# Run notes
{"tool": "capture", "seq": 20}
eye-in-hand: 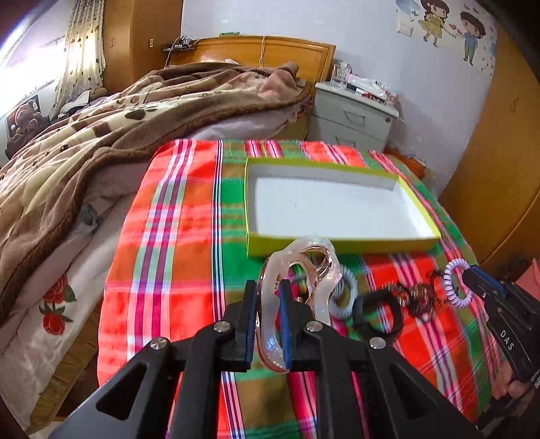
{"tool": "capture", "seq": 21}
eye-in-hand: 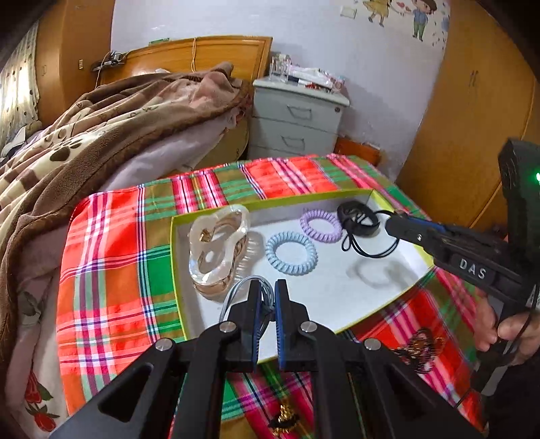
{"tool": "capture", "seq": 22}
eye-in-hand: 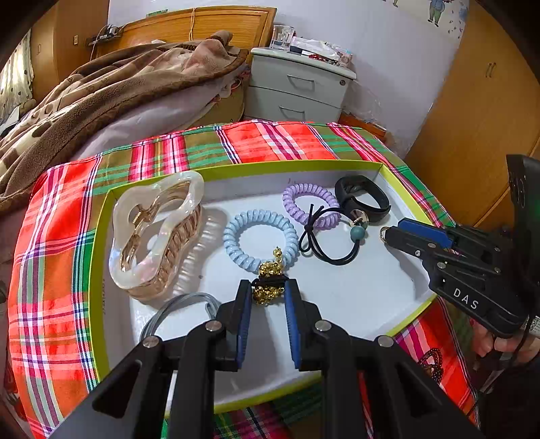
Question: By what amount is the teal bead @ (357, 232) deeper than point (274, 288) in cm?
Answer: about 4 centimetres

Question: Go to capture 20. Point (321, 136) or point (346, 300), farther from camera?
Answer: point (321, 136)

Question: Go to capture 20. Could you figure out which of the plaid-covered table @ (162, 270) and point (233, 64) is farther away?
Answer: point (233, 64)

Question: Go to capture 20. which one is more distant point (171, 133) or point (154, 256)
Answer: point (171, 133)

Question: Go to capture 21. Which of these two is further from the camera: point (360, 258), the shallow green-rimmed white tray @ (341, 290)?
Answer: point (360, 258)

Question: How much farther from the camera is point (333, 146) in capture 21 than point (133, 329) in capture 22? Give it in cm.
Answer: 73 centimetres

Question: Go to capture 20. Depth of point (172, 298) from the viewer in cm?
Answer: about 17 centimetres

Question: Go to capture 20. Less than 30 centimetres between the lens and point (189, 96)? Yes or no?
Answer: no

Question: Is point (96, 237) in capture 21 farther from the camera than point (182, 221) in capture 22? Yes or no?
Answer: yes

